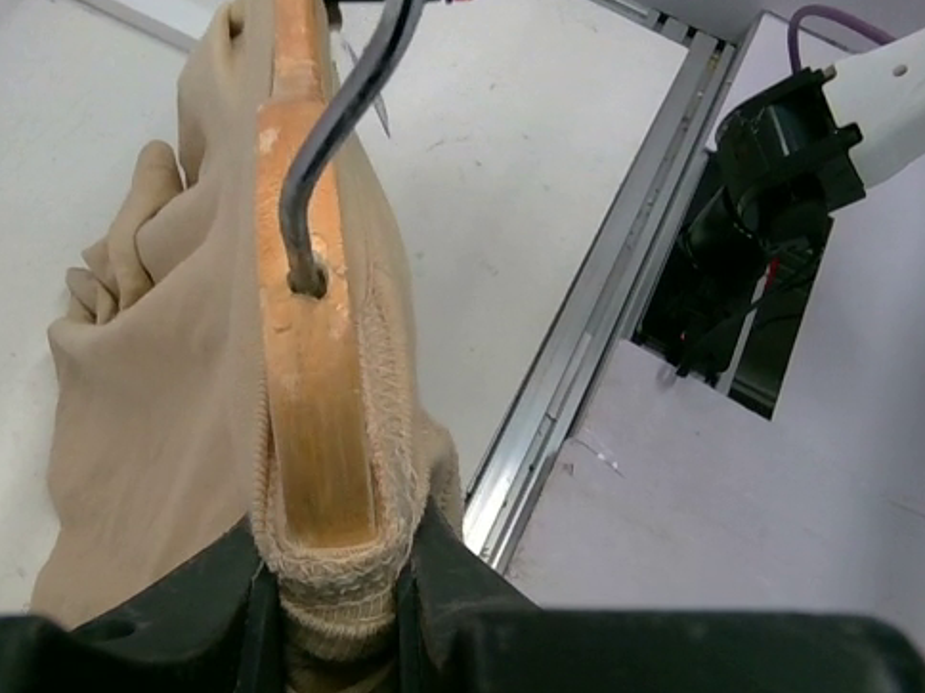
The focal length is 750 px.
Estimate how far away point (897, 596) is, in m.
0.501
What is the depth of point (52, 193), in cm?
52.2
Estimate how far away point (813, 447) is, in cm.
53.4
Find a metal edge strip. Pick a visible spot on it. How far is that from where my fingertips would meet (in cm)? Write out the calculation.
Where the fingertips would meet: at (356, 494), depth: about 14.9 cm
Metal edge strip: at (595, 312), depth: about 55.0 cm
Forward = object depth - fingertip depth = 55.0 - 14.9 = 40.1 cm
Right of the fingertips: about 16.1 cm
Down from the fingertips: about -8.9 cm
Straight-line distance = sqrt(forward^2 + right^2 + down^2) = sqrt(40.1^2 + 16.1^2 + (-8.9)^2) = 44.1 cm
